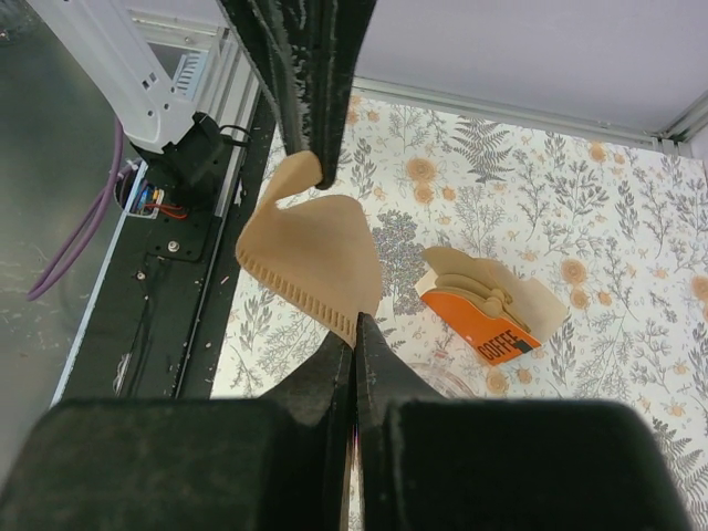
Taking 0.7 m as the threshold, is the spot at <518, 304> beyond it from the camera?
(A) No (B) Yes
(A)
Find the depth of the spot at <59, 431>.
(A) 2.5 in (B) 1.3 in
(B)
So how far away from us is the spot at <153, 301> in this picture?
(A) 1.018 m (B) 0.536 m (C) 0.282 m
(B)
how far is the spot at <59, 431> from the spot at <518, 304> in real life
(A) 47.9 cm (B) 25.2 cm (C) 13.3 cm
(A)
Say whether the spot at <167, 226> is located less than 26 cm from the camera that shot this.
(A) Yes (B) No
(B)
